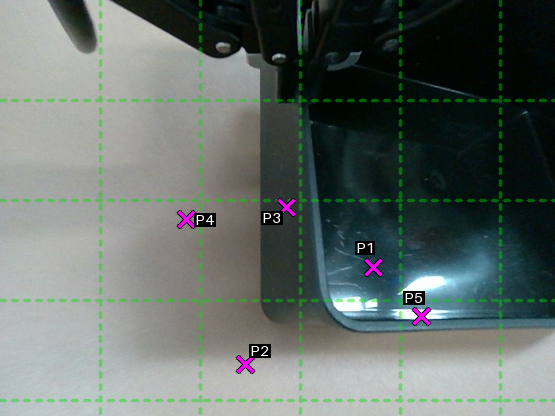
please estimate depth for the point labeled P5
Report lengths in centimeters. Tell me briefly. Looks like 21.4 centimetres.
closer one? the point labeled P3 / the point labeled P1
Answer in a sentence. That would be the point labeled P3.
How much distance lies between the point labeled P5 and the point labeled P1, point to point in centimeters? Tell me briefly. About 4.3 centimetres, straight-line.
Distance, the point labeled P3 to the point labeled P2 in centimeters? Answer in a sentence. That's roughly 10.8 centimetres.
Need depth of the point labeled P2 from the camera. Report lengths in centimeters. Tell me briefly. Maybe 19.9 centimetres.
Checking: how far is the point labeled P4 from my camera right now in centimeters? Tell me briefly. Roughly 22.5 centimetres from the viewpoint.
